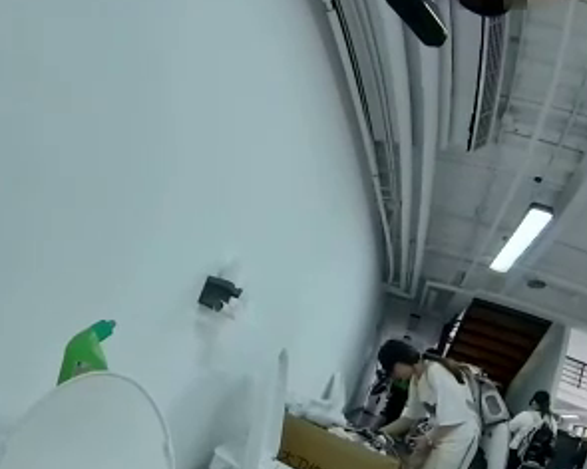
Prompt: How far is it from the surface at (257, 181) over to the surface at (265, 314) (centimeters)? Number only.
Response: 62

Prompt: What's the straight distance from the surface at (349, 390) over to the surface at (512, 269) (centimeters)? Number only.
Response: 285

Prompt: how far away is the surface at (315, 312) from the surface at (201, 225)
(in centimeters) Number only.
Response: 134

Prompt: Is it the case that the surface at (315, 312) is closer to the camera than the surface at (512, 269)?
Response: Yep

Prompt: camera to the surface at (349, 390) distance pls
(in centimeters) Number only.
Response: 428

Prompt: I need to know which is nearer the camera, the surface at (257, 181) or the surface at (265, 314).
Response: surface at (257, 181)

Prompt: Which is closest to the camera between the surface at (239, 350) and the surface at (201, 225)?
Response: surface at (201, 225)

